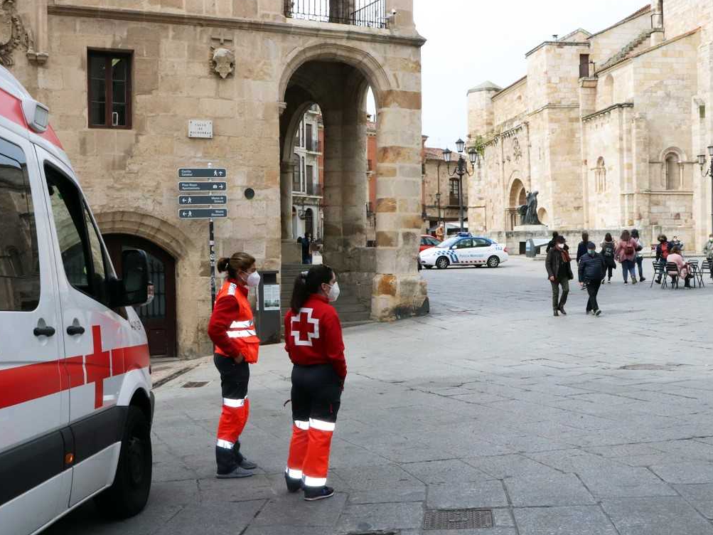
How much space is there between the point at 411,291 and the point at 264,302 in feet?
12.3

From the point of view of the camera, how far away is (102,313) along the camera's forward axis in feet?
15.1

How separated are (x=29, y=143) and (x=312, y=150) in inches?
2638

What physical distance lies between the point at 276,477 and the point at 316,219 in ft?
216

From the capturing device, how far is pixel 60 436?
381 cm

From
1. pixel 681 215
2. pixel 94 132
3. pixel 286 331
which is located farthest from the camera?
pixel 681 215

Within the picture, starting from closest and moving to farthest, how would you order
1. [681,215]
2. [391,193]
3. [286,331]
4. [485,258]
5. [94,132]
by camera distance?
[286,331] < [94,132] < [391,193] < [485,258] < [681,215]

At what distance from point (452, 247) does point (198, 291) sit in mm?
23289

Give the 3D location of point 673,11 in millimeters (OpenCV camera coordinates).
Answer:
(18436, -14884, 49681)

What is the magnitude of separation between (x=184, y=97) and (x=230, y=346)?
983 cm

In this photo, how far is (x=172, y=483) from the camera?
6042 millimetres

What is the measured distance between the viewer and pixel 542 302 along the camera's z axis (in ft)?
67.2

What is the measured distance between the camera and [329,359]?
217 inches

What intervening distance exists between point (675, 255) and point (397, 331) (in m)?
10.7

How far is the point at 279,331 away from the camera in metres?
15.4

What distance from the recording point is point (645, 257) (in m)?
40.8

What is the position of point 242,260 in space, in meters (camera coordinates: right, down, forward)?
(-0.85, -0.05, 6.29)

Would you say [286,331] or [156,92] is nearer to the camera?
[286,331]

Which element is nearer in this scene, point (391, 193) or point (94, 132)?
point (94, 132)

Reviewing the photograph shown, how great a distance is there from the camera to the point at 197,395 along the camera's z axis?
33.6ft

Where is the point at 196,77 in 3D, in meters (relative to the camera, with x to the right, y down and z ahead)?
(-2.90, -3.43, 15.10)

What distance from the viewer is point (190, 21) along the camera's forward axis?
49.3 ft
